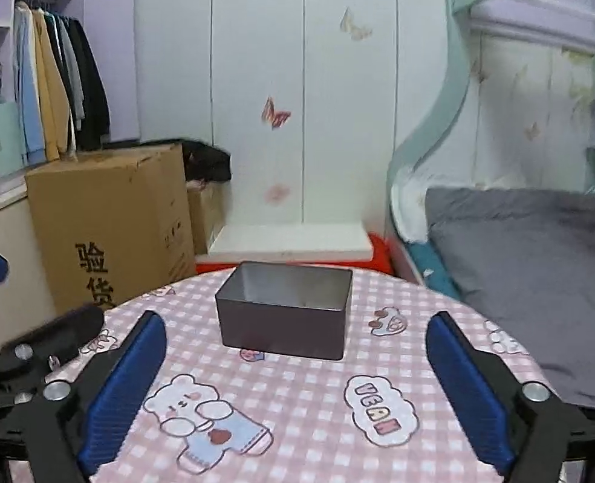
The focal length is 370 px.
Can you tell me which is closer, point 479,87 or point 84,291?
point 84,291

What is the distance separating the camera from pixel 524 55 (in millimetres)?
1333

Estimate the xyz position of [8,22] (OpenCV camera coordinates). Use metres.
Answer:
(-0.979, -0.717, 0.807)

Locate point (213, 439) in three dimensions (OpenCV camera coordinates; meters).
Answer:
(-0.073, 0.176, 0.292)

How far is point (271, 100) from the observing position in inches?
58.43

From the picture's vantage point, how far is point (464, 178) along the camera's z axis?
1.58 meters

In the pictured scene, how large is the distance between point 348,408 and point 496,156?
1584 millimetres

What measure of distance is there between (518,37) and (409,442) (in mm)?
1744

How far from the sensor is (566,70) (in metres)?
1.33

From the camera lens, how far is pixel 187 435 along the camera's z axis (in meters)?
0.29

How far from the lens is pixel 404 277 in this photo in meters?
1.36

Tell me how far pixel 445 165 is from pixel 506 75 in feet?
1.73

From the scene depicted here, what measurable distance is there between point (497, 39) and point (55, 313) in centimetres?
209.2

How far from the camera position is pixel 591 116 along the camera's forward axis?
141.2cm

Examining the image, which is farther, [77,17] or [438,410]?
[77,17]

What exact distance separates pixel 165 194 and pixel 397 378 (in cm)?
88.5

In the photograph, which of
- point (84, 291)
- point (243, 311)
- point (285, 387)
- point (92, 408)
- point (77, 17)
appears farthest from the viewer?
point (77, 17)

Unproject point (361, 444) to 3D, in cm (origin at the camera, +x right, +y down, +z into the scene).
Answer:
(5.5, 17.5, 28.5)

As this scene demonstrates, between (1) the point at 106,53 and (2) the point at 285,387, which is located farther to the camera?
(1) the point at 106,53

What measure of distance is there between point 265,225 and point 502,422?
162.0 centimetres

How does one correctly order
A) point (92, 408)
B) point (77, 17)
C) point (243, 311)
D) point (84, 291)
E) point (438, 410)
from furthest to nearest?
point (77, 17)
point (84, 291)
point (243, 311)
point (438, 410)
point (92, 408)

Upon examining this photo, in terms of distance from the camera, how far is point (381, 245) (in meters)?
1.58

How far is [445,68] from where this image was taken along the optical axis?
1398 mm
